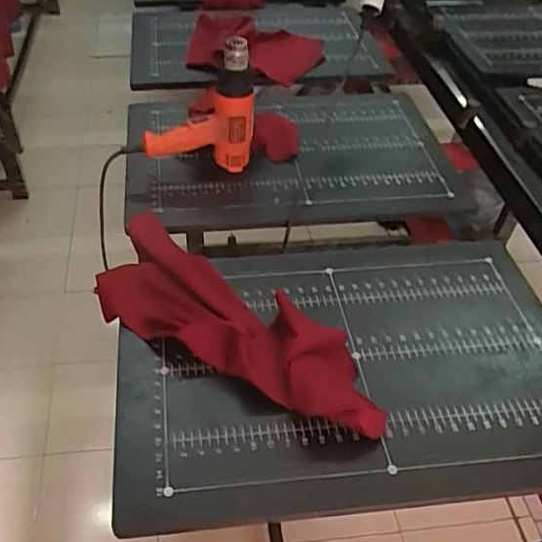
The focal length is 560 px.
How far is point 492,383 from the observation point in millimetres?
727

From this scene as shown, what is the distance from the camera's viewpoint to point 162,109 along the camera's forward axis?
1.211 metres

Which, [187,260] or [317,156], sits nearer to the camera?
[187,260]

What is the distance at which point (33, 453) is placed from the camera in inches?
63.36

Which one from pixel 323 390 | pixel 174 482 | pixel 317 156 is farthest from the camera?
pixel 317 156

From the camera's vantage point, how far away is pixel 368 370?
74.9 cm

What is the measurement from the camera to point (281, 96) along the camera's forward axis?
1447 mm

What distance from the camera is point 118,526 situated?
56.7 cm

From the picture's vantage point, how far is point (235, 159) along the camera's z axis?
1034 mm

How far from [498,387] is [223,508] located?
380 mm

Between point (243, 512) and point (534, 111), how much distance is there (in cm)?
107.7

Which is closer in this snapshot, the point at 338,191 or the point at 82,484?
the point at 338,191

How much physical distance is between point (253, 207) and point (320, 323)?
30.7 centimetres

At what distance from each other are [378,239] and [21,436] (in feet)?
4.215

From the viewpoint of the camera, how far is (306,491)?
0.611 metres

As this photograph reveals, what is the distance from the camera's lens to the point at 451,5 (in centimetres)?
159.3

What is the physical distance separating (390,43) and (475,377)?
106.9cm

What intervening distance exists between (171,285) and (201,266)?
0.208 ft

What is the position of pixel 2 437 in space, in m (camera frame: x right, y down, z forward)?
(-0.821, 0.508, 1.647)

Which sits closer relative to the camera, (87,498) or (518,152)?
(518,152)

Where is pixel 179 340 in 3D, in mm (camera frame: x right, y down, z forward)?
(-120, 91, 725)

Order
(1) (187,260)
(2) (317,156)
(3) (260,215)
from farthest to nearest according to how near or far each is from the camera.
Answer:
1. (2) (317,156)
2. (3) (260,215)
3. (1) (187,260)

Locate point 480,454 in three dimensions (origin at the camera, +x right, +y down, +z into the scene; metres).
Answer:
(0.240, 0.212, 0.651)
